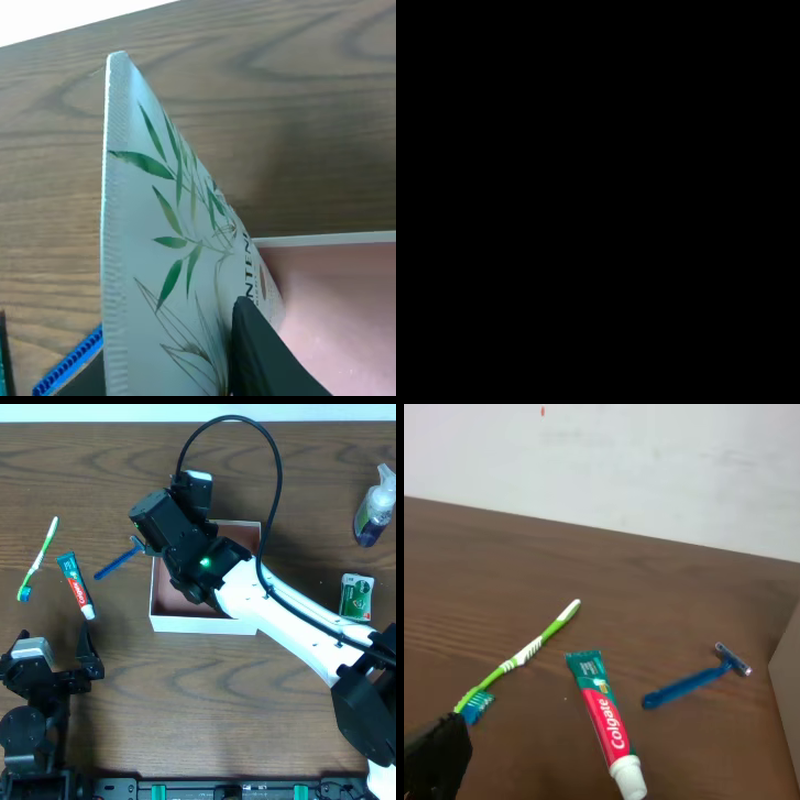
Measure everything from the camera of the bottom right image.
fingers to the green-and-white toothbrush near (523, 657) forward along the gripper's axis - 20 centimeters
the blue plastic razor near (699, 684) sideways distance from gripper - 6 centimeters to the right
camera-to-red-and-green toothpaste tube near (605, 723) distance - 26 centimeters
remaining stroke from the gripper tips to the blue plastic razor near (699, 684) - 19 centimeters
